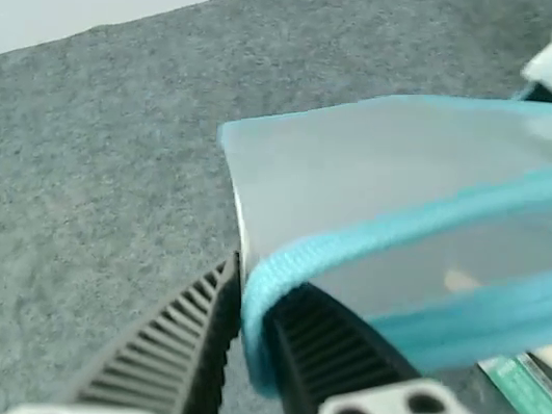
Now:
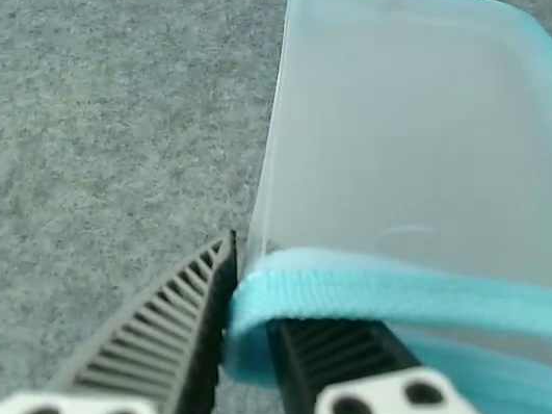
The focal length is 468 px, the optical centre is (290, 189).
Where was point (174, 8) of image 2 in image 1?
[139, 121]
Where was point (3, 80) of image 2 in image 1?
[17, 202]
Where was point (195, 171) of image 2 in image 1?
[173, 236]
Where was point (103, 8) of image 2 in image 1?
[85, 132]
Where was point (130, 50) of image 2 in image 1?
[111, 158]
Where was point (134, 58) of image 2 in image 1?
[115, 163]
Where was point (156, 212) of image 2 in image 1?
[148, 273]
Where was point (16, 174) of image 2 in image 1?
[36, 269]
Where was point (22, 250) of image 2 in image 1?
[49, 324]
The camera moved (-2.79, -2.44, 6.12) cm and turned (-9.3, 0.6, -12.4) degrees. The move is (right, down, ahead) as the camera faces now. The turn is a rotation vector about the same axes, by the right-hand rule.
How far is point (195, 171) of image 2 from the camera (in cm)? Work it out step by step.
Match in image 1: (173, 236)
Lens distortion: small
Without the rotation = (173, 236) rotated by (9.3, -0.6, 12.4) degrees = (168, 134)
Parallax in y = 134 − 171 = -37 px
Pixels from centre = 134 − 189 = -55 px
Depth = (focal length × move down − pixels from centre × move ahead) / parallax = (468 × (-2.44) − (-55) × 6.12) / (-37) = (-1141.92 − (-336.6)) / (-37) = -805.32 / (-37) = 21.8 cm
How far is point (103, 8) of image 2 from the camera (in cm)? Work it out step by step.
Match in image 1: (85, 132)
Lens distortion: small
Without the rotation = (85, 132) rotated by (9.3, -0.6, 12.4) degrees = (97, 7)
Parallax in x = 97 − 103 = -6 px, too small to triangulate
Depth ≈ 26.1 cm
